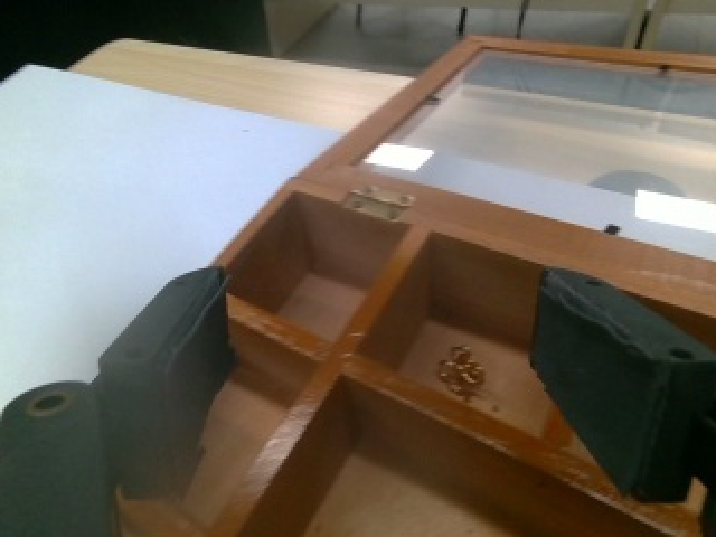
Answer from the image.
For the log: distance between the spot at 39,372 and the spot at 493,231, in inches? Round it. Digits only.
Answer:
9
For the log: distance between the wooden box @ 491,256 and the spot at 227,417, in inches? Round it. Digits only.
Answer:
5
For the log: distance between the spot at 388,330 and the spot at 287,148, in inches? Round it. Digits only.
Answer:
7
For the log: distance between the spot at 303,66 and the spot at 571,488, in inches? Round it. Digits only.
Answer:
15
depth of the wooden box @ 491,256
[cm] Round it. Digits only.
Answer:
17
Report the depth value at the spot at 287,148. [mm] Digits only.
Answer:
309
